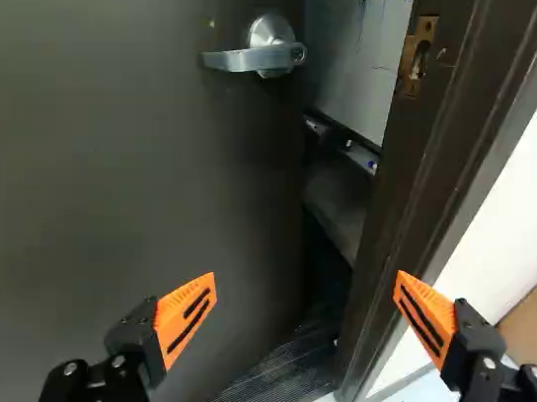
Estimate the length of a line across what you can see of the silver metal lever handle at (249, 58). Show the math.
Physical size ≈ 14.4 cm
Edges: (204, 61), (306, 55)
Size in pixels = √((306 − 204)² + (61 − 55)²) = 102 px
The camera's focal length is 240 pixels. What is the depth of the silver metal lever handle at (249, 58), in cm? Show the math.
Distance = focal length × physical size / size in pixels = 240 × 14.4 / 102 = 33.9 cm
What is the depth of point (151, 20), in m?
0.273
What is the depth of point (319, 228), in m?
1.522
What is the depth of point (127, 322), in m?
0.112
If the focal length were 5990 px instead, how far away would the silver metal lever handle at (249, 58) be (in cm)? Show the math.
Distance = focal length × physical size / size in pixels = 5990 × 14.4 / 102 = 845.6 cm
